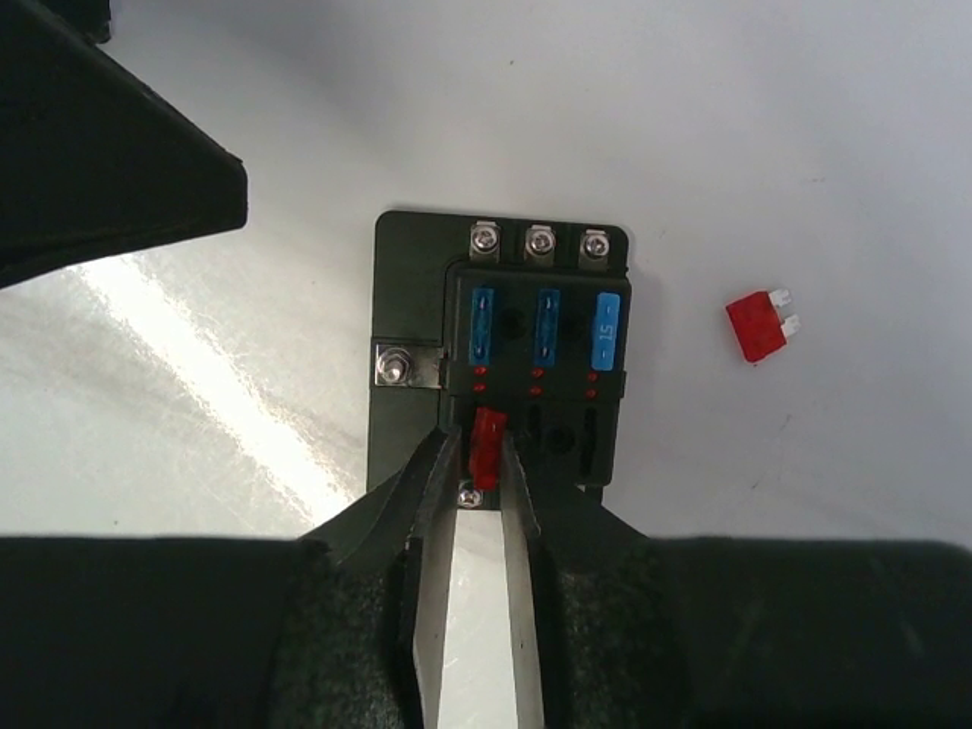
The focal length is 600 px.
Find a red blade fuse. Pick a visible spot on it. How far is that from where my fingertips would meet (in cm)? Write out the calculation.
Where the fingertips would meet: at (467, 440), depth ≈ 14.9 cm
Red blade fuse: at (761, 327), depth ≈ 17.5 cm
Ahead = object depth - fingertip depth = 17.5 - 14.9 = 2.6 cm
Right of the fingertips ≈ 8.5 cm
Down from the fingertips ≈ -3.0 cm
Total distance = √(ahead² + right² + down²) = √(2.6² + 8.5² + (-3.0)²) = 9.4 cm
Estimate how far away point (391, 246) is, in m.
0.165
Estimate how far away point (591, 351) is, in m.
0.153
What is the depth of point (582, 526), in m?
0.083
